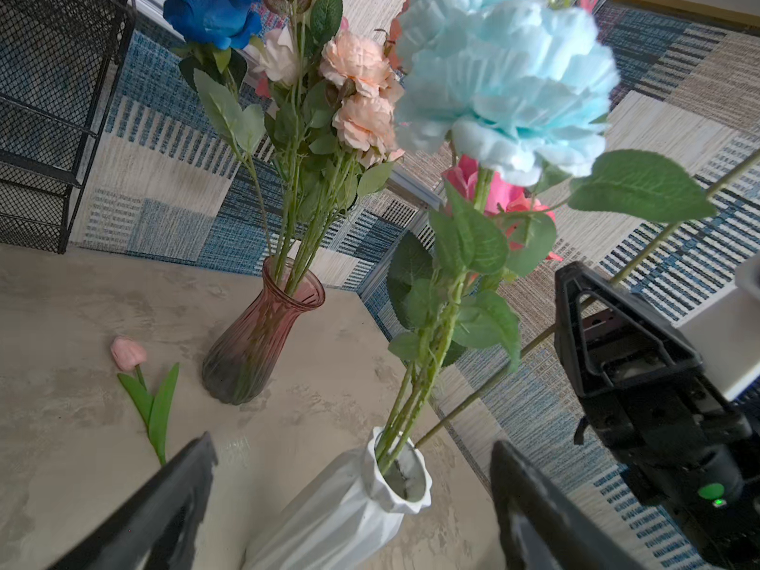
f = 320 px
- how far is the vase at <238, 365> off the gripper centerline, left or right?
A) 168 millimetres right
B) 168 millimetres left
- B)
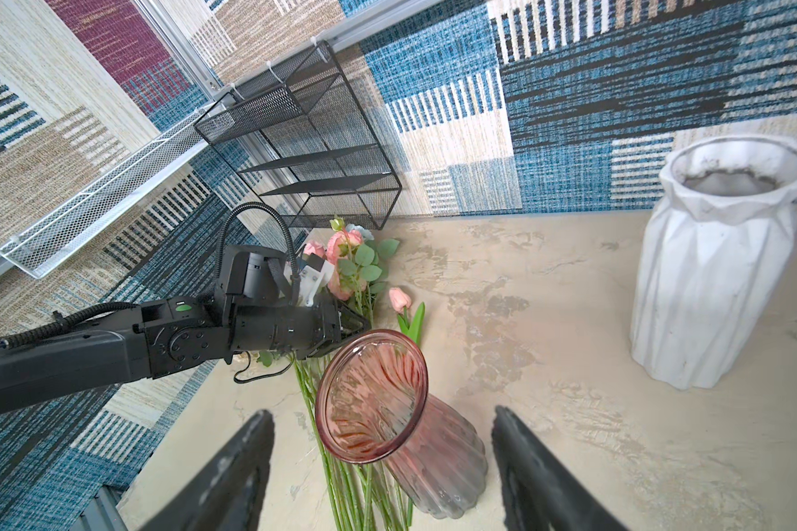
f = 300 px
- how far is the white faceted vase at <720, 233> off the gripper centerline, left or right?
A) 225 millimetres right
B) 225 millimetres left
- A)
